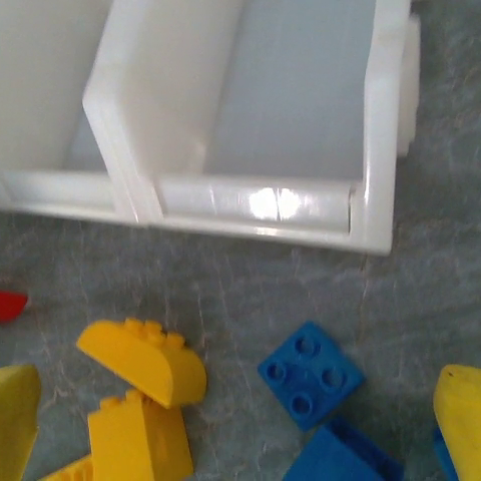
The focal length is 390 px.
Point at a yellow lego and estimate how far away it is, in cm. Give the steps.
Location: (149, 358)
Edge pixels: (98, 320), (204, 393)
Apparent size = √((204 − 98)² + (393 − 320)²) = 129 px
Physical size ≈ 6.4 cm
Distance = focal length × physical size / apparent size = 390 × 6.4 / 129 = 19.3 cm
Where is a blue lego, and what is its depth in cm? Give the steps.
Location: (308, 373)
Edge pixels: (281, 345), (336, 406)
Apparent size = √((336 − 281)² + (406 − 345)²) = 82 px
Physical size ≈ 3.2 cm
Distance = focal length × physical size / apparent size = 390 × 3.2 / 82 = 15.2 cm
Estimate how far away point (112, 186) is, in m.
0.195
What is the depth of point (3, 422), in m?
0.079
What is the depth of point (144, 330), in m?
0.198
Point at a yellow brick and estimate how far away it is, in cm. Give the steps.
Location: (138, 436)
Edge pixels: (90, 443), (185, 432)
Apparent size = √((185 − 90)² + (443 − 432)²) = 96 px
Physical size ≈ 4.4 cm
Distance = focal length × physical size / apparent size = 390 × 4.4 / 96 = 17.9 cm
